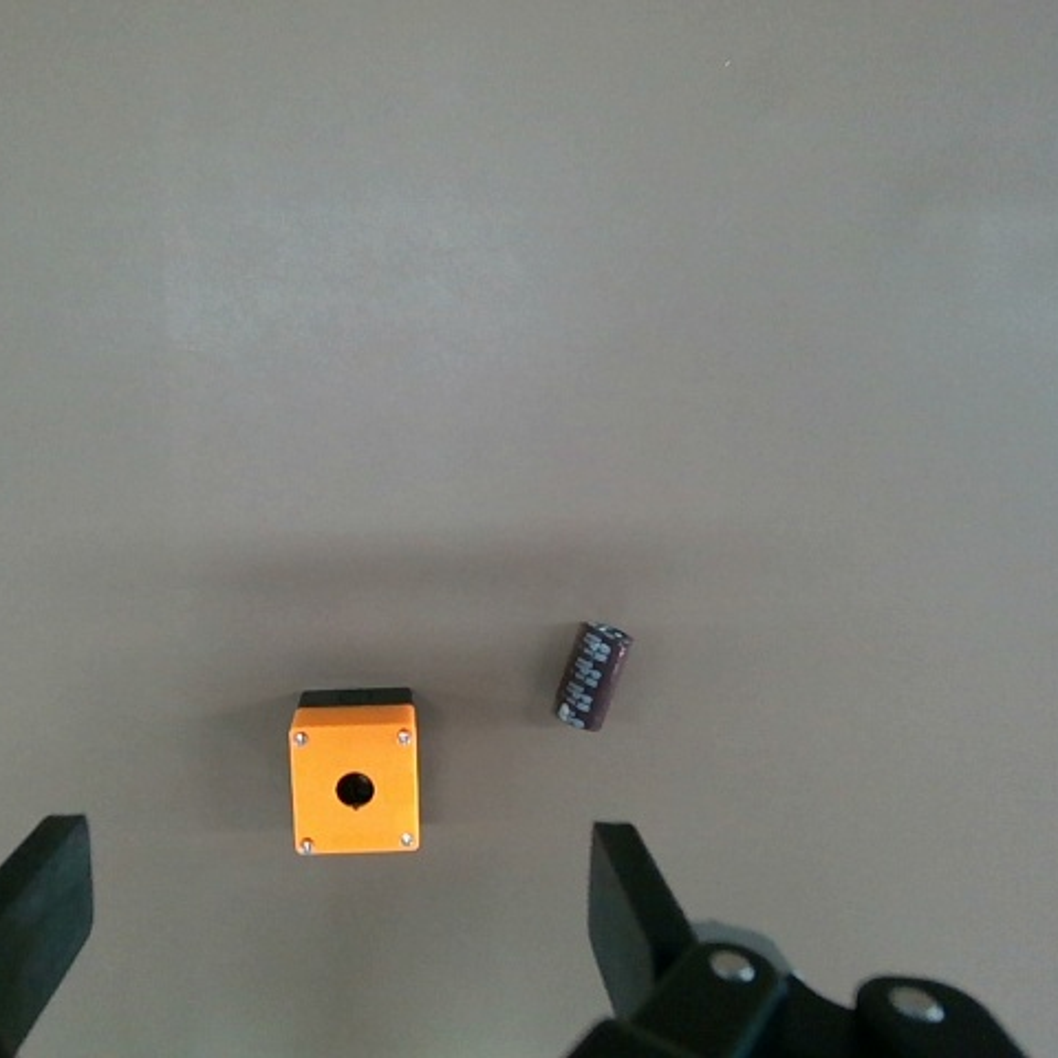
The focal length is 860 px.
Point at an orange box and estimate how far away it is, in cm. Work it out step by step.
Location: (351, 737)
Endpoints: (352, 691), (357, 852)
Size in pixels = √((357 - 352)² + (852 - 691)²) = 161 px
Actual size ≈ 9.5 cm
Distance from the camera = focal length × actual size / size in pixels = 860 × 9.5 / 161 = 50.7 cm
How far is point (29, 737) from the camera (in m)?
0.544
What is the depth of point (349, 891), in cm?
56.7
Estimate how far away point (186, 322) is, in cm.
50.3
